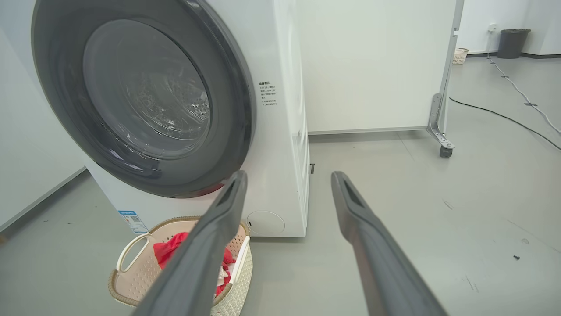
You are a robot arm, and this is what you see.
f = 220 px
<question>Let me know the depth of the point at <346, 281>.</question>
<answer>20.1 inches</answer>
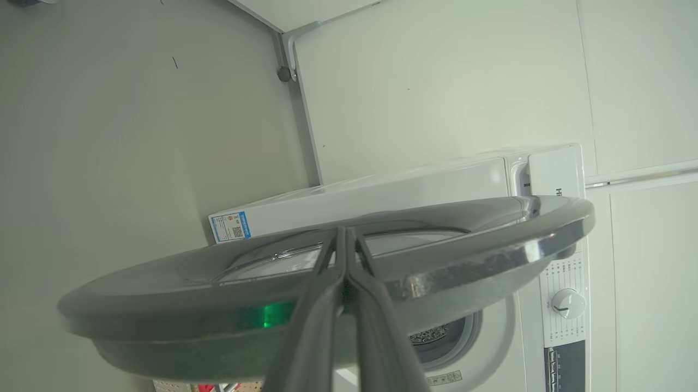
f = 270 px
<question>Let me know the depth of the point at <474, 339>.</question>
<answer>20.8 inches</answer>
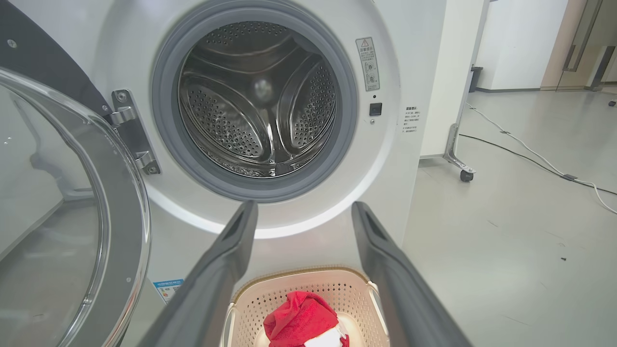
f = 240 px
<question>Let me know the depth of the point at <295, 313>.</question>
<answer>14.9 inches</answer>
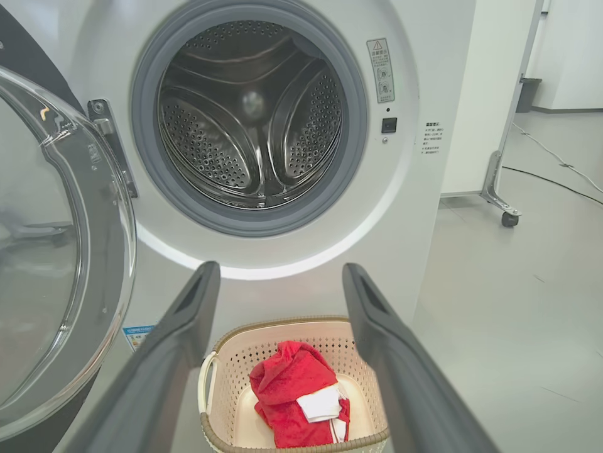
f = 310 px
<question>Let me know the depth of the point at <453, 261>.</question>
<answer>35.9 inches</answer>
